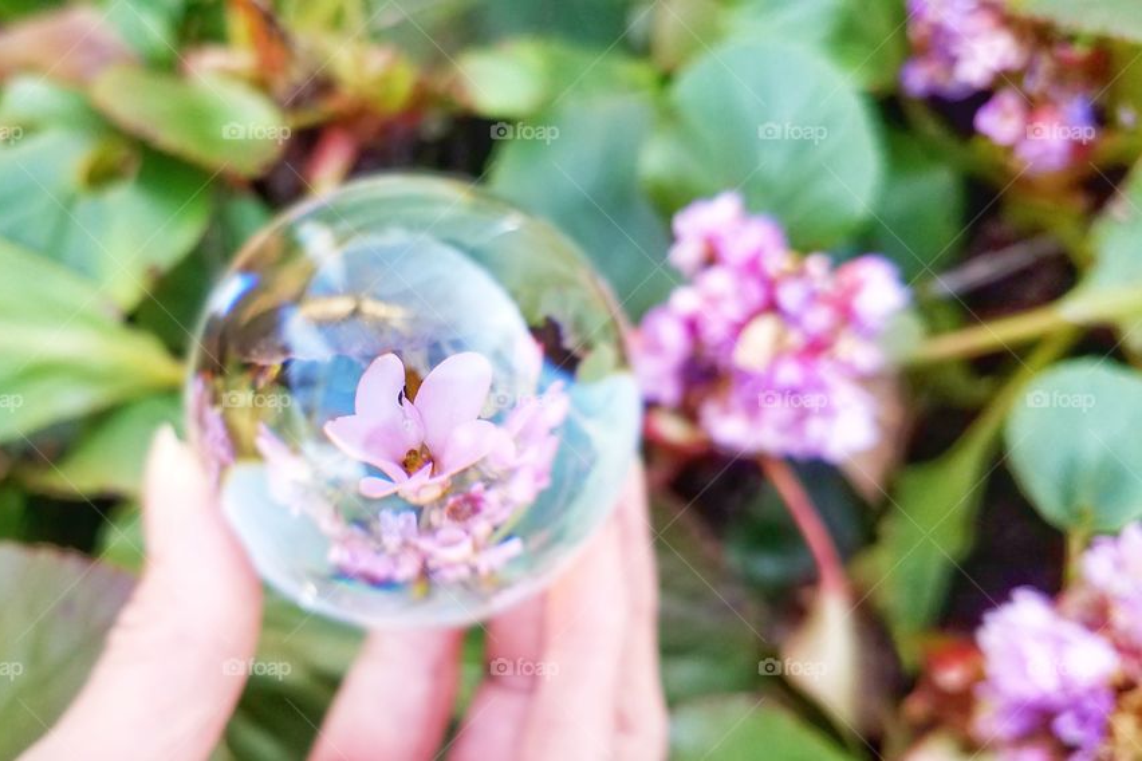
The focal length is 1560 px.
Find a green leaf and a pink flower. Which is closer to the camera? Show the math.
Green leaf: at (73, 204), depth ≈ 41.8 cm
Pink flower: at (767, 338), depth ≈ 36.8 cm
Comparison: 36.8 < 41.8
Closer: pink flower
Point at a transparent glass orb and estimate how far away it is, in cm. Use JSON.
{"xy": [413, 401], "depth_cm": 29.2}
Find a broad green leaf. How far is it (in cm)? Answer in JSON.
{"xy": [940, 513], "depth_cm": 39.3}
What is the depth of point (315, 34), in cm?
43.1
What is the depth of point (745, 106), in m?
0.395
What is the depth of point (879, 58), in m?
0.412
